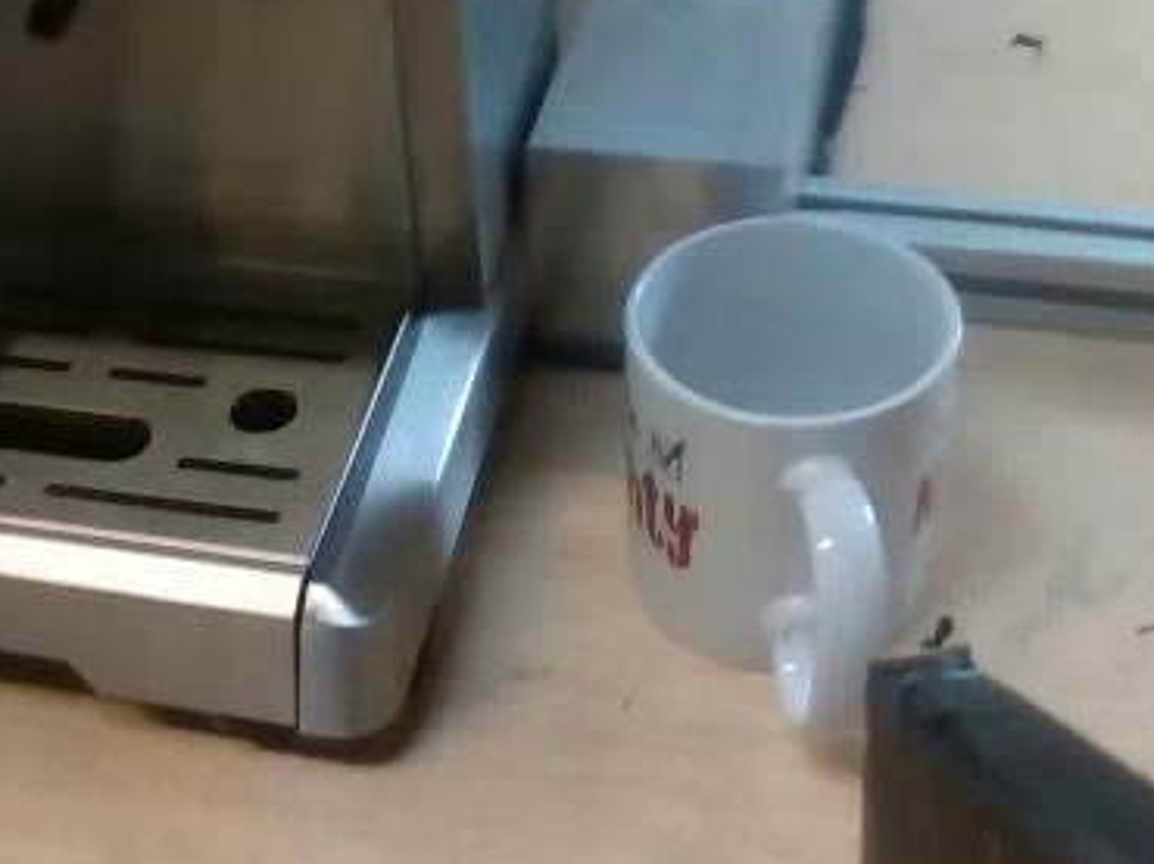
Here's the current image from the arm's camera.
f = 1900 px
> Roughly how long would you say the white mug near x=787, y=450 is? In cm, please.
around 12.2 centimetres
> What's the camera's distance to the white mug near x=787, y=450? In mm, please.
I'd say 451 millimetres.
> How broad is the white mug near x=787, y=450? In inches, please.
About 3.0 inches, judging by the image.
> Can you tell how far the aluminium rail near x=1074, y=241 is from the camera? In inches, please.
I'd say 23.0 inches.
